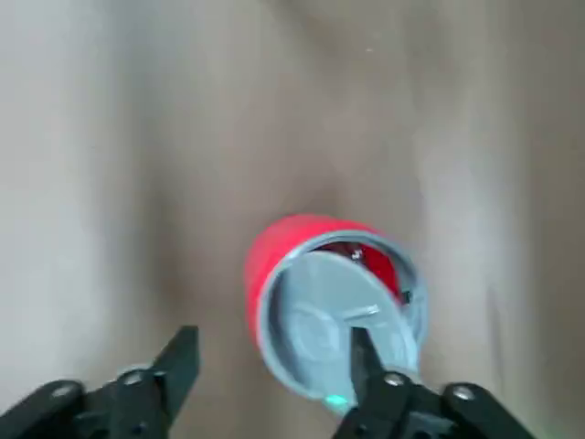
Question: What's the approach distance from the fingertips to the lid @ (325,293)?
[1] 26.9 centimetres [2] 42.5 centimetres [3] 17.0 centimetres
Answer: [3]

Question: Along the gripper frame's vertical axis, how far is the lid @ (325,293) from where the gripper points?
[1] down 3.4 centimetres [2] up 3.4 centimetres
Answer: [1]

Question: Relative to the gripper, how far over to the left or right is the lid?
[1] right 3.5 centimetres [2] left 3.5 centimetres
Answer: [1]

